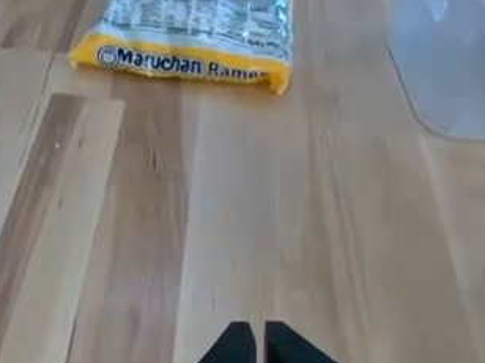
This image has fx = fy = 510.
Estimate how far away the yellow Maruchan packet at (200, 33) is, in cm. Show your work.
Real span ~ 12.7 cm
Edge pixels: (88, 33), (292, 33)
Apparent span = 292 - 88 = 204 px
Depth = focal length * real span / apparent span = 510 * 12.7 / 204 = 31.8 cm
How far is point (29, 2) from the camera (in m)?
0.360
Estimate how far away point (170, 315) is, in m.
0.227
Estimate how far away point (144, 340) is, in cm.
21.9
